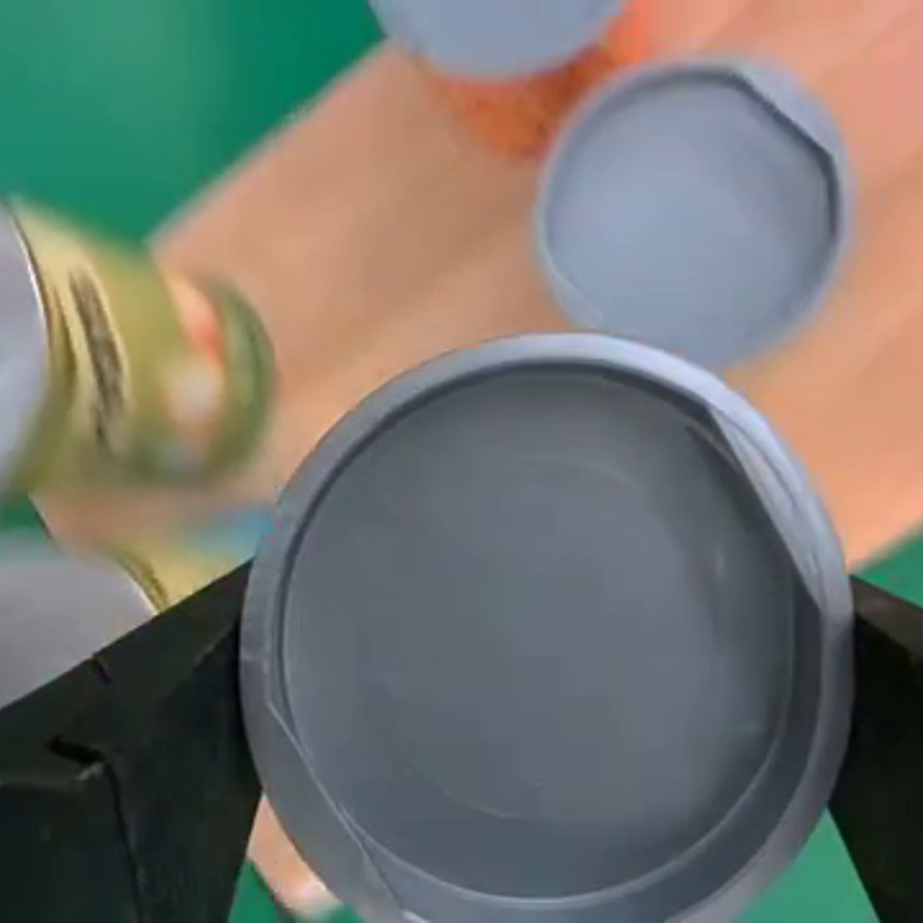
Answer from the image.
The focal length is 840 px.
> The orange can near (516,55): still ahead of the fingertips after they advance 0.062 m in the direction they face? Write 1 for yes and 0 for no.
1
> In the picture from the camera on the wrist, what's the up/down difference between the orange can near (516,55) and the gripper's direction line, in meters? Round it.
up: 0.07 m
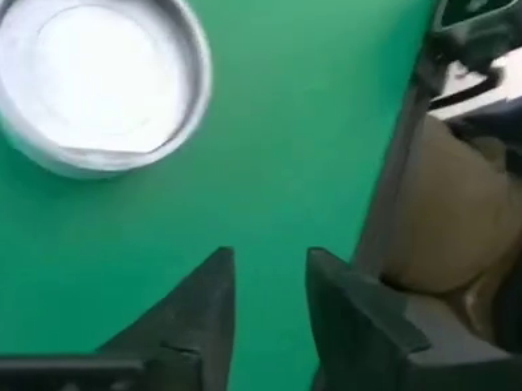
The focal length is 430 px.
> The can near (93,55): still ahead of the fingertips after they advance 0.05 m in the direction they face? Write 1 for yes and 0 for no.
0
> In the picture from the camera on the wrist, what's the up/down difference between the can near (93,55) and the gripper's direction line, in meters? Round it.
up: 0.05 m
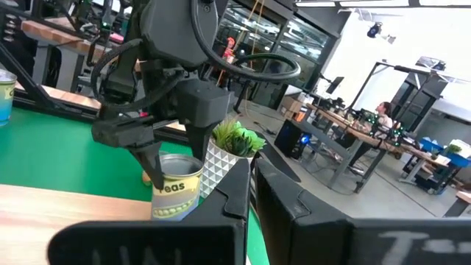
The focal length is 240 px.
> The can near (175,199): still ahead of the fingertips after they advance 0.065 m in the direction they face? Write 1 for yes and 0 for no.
1
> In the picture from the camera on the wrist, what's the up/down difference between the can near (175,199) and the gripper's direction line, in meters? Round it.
down: 0.13 m
